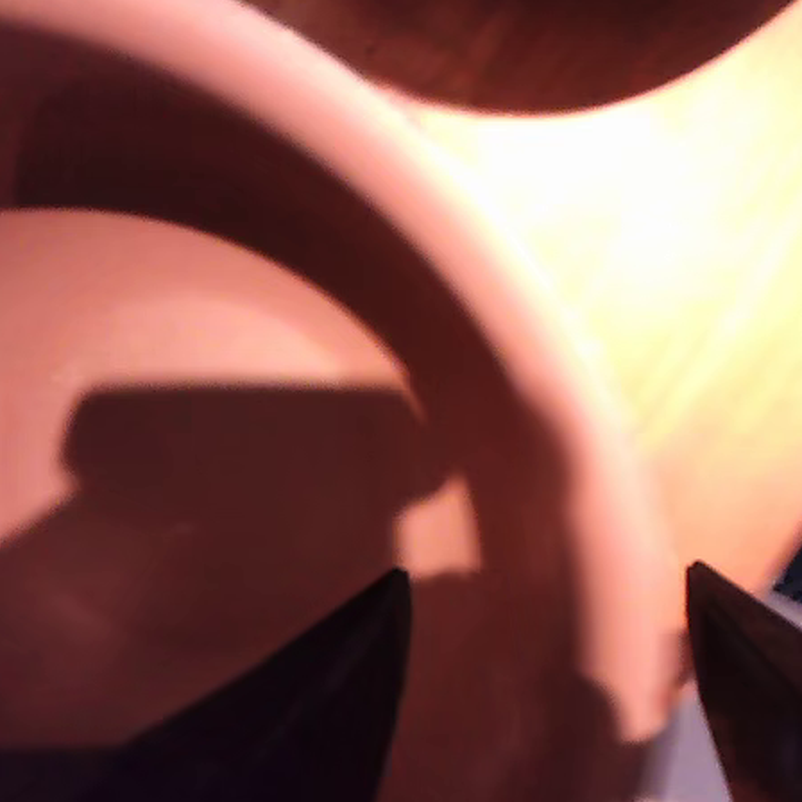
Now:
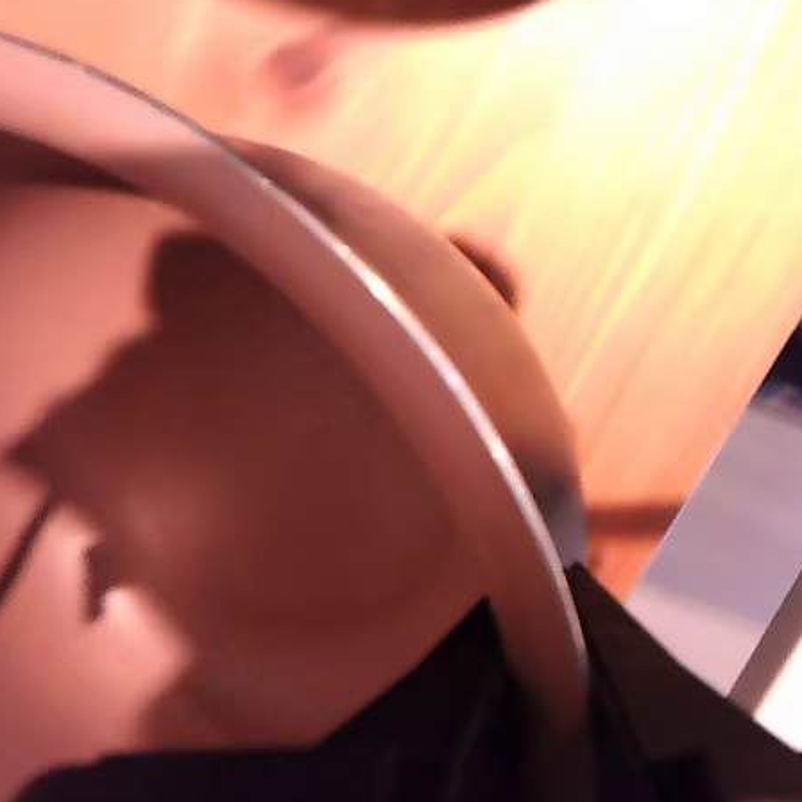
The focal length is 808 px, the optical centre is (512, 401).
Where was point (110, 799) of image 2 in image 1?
on the gripper
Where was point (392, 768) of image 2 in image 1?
on the gripper
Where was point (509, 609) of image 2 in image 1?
on the gripper
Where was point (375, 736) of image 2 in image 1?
on the gripper
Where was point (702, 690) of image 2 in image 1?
on the gripper
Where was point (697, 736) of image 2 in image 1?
on the gripper
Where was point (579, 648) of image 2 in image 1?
on the gripper
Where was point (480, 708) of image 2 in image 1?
on the gripper
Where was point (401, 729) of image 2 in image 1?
on the gripper
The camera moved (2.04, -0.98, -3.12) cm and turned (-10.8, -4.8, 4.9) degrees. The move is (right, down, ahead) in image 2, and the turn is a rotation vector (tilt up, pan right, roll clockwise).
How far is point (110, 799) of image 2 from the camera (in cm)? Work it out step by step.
Same point in image 1: it moves with the camera, so can't triangulate
Depth: about 5.5 cm
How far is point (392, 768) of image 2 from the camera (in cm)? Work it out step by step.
Same point in image 1: it moves with the camera, so can't triangulate
Depth: about 5.8 cm
